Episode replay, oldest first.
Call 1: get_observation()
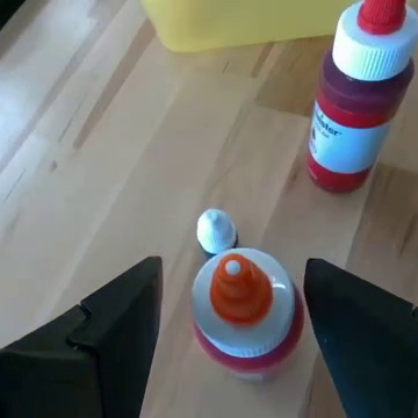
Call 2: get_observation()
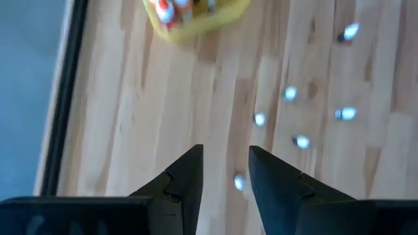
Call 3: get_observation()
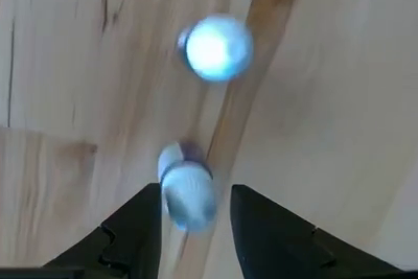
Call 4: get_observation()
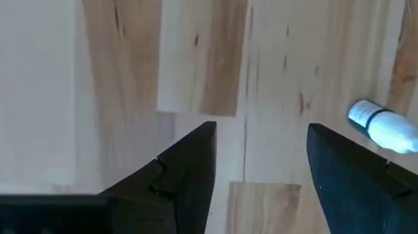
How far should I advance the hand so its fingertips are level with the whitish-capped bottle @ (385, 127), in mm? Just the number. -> 32
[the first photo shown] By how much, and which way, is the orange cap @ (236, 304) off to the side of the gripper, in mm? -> 2 to the left
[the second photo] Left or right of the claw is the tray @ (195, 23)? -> left
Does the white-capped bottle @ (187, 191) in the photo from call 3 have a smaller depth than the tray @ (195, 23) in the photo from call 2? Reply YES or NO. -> YES.
